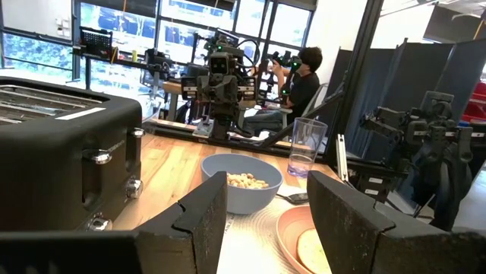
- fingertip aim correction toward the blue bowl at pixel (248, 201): 0.2 inches left, 6.8 inches down
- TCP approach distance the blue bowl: 9.5 inches
